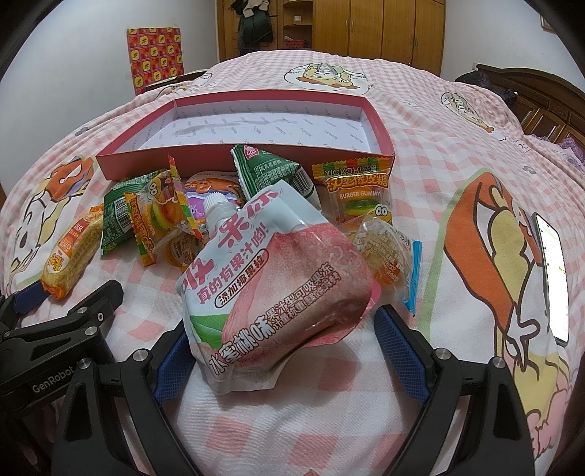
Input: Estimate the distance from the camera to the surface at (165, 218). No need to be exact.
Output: 108 mm.
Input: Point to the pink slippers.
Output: The camera can't see the pink slippers from here.
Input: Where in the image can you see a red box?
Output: (210, 160)
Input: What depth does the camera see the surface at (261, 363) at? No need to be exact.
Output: 64 mm.
